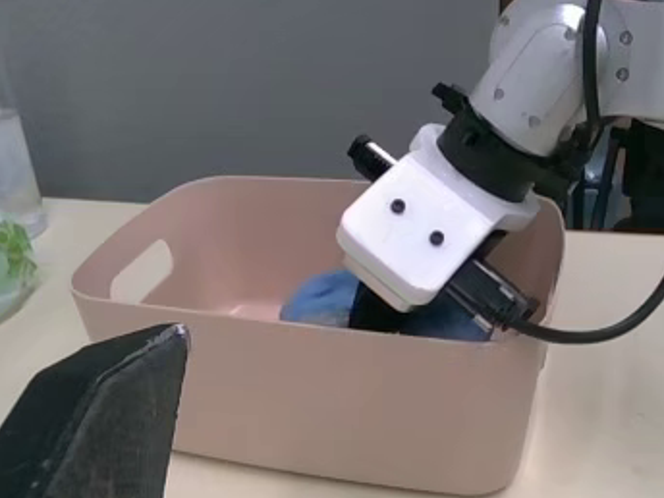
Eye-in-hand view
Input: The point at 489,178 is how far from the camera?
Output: ~0.309 metres.
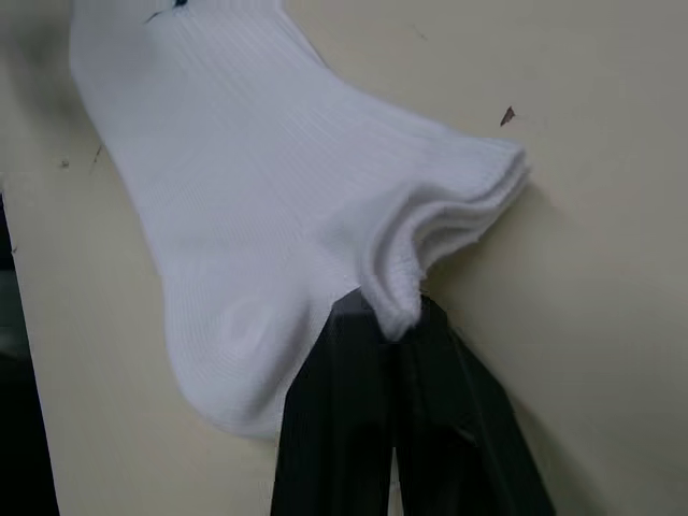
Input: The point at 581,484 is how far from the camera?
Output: ~0.085 metres.
